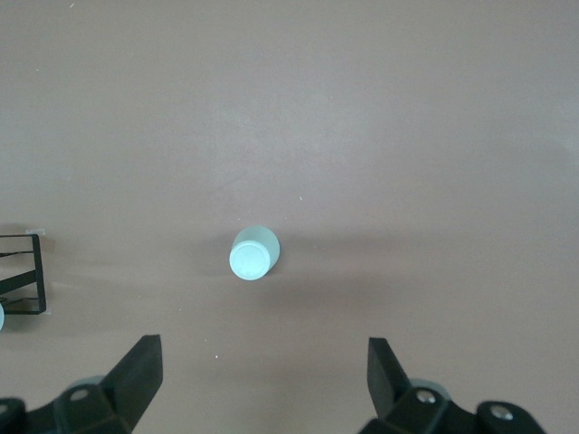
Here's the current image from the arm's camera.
how far is the mint cup at (x=254, y=255) off the gripper centerline, left or right in inches?
=> 1.4 inches left
